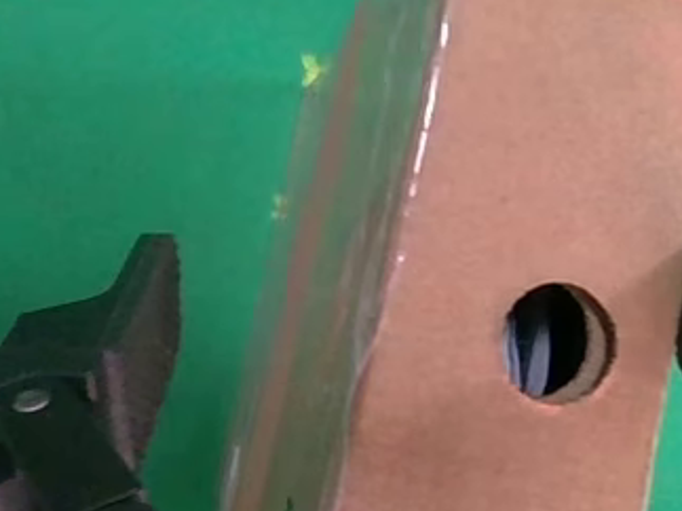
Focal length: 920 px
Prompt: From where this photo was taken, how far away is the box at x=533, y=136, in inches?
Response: The depth is 5.5 inches.

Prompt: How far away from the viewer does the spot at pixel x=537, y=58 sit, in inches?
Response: 5.5 inches from the camera.

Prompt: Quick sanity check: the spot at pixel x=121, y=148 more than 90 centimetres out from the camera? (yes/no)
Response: no

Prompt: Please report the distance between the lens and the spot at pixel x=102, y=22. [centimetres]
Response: Roughly 37.4 centimetres from the viewpoint.

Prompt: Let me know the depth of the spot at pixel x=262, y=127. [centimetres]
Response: Depth: 37.6 centimetres.

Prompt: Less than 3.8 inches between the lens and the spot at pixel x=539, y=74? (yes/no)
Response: no

